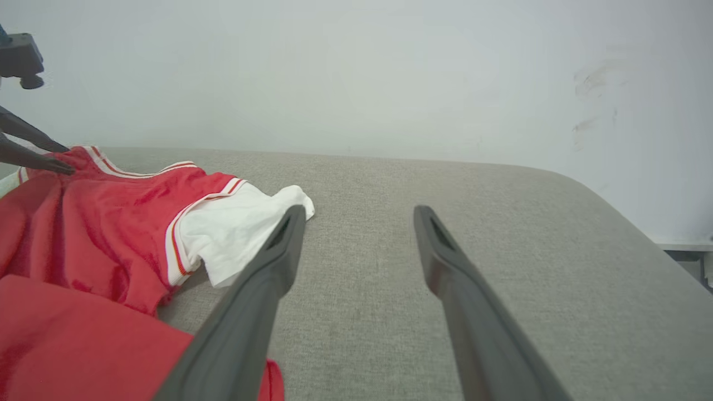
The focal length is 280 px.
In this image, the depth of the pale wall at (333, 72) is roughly 51.5 cm.
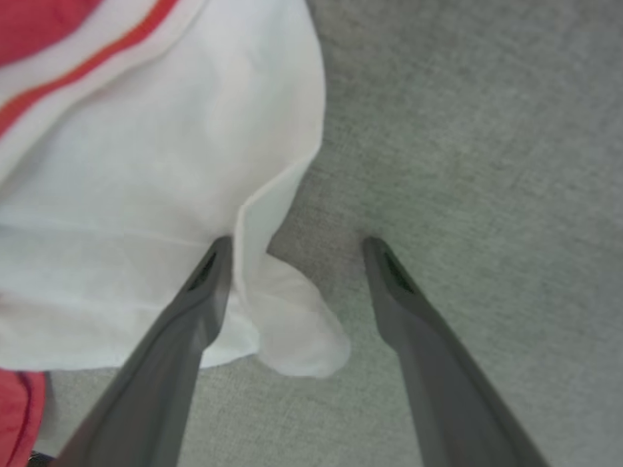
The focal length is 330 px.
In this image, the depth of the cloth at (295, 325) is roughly 10.4 cm.
